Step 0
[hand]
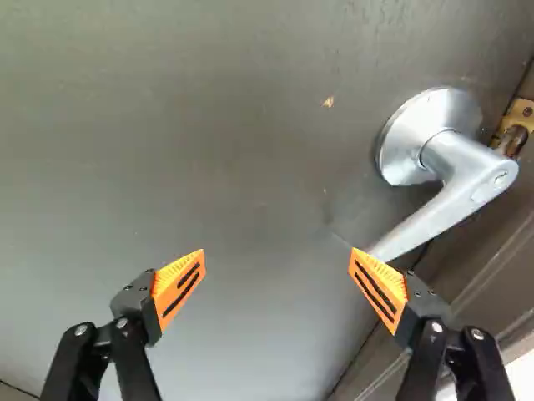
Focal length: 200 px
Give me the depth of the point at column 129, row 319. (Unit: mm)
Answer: The depth is 104 millimetres.
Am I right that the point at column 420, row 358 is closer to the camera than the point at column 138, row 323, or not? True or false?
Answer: true
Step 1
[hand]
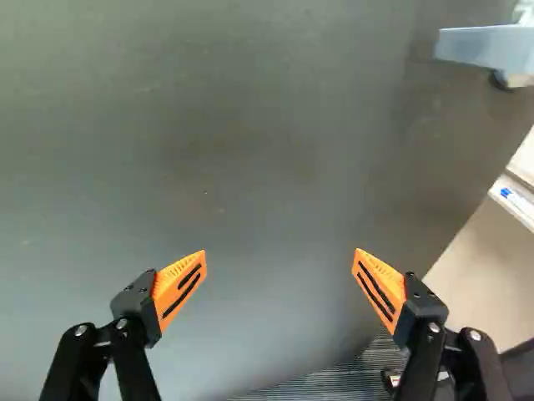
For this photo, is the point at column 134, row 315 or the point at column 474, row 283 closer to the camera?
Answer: I'd say the point at column 134, row 315.
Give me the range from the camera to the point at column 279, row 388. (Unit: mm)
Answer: Approximately 738 millimetres.
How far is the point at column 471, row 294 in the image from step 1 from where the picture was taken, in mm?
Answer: The camera is 722 millimetres from the point at column 471, row 294 in the image from step 1.
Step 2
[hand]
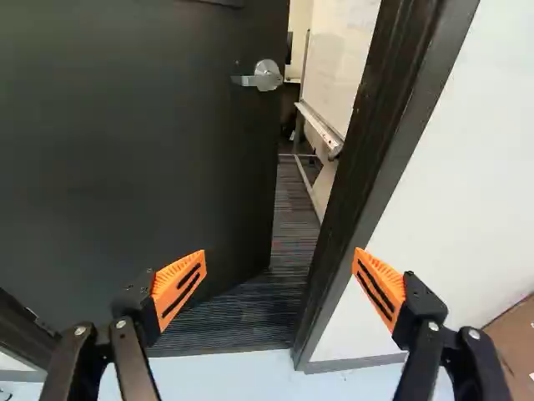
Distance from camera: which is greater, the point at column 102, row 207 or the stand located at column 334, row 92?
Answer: The stand located at column 334, row 92, by depth.
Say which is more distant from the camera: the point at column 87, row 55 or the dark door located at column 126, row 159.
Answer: The farther one is the dark door located at column 126, row 159.
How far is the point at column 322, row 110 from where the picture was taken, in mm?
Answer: Approximately 1405 millimetres.
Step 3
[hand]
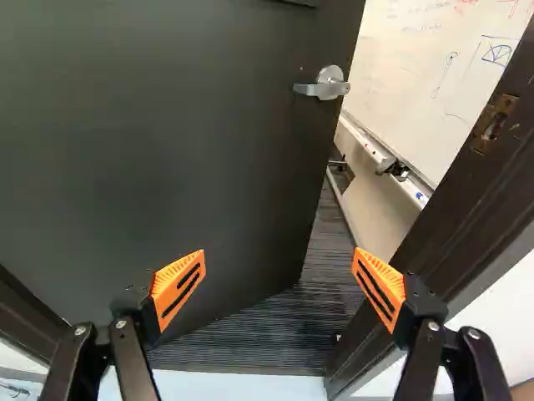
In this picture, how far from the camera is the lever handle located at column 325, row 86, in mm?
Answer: 481 millimetres, roughly.
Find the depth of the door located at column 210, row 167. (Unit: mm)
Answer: Roughly 532 millimetres from the viewpoint.
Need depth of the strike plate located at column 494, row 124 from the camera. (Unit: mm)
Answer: I'd say 238 millimetres.
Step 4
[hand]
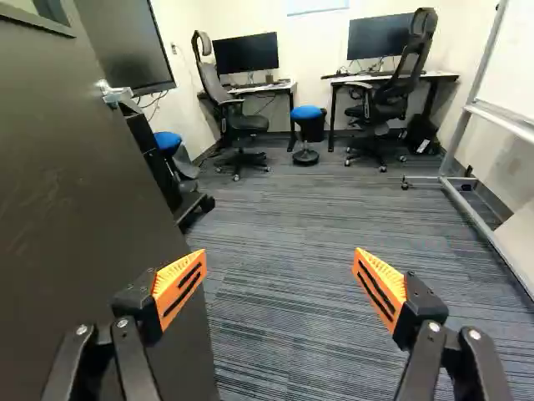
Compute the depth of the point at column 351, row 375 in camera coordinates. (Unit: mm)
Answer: I'd estimate 782 millimetres.
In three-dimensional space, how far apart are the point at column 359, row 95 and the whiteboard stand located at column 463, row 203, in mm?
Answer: 1807 millimetres
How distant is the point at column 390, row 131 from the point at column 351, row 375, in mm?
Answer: About 2866 millimetres apart.
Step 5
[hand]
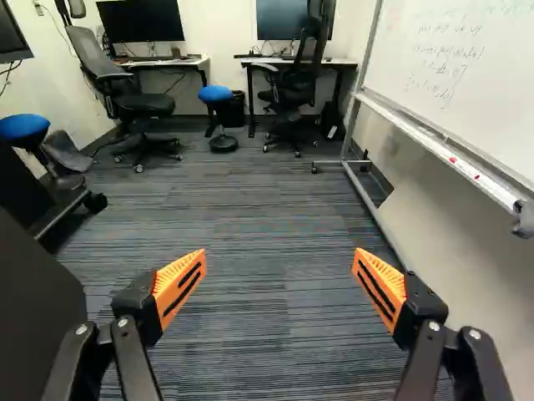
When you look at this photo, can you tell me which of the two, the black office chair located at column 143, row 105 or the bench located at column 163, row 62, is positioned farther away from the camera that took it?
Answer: Probably the bench.
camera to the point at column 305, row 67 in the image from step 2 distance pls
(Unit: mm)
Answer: Looks like 1894 millimetres.
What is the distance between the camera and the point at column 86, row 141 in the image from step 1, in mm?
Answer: I'd say 218 millimetres.
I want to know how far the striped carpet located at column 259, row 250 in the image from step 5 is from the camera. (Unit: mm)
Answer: Looks like 1203 millimetres.
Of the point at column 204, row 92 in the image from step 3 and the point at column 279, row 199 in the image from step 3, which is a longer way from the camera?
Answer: The point at column 279, row 199 in the image from step 3 lies farther out.
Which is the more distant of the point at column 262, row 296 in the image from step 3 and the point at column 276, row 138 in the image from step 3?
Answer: That's the point at column 262, row 296 in the image from step 3.
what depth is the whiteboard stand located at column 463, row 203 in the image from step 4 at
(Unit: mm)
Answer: Estimated at 1376 millimetres.
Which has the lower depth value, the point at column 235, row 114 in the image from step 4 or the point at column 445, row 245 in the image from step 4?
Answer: The point at column 445, row 245 in the image from step 4, it seems.
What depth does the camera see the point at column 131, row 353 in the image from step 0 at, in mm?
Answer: Depth: 90 millimetres.
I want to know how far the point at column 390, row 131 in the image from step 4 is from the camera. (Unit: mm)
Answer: Depth: 2691 millimetres.
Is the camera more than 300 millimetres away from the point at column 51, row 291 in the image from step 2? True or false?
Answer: true
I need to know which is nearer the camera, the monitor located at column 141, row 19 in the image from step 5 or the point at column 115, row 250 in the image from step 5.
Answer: The point at column 115, row 250 in the image from step 5 is nearer the lens.
